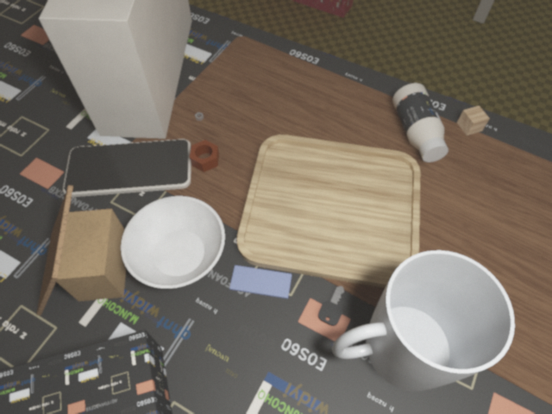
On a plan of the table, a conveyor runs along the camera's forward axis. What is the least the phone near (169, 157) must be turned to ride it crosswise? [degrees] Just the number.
5
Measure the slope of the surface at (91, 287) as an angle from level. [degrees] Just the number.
90
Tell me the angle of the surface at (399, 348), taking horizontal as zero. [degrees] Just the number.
89
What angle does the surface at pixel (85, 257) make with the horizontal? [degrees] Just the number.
0
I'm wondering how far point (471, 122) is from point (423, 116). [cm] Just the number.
7.1
